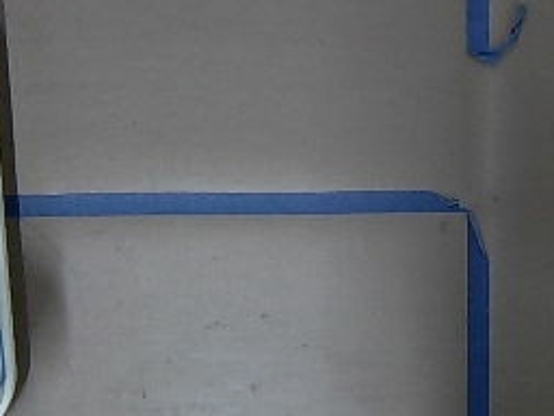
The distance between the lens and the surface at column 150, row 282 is 0.462 m.
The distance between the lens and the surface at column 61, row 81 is 0.461 m.
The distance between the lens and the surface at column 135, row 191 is 0.460 m.
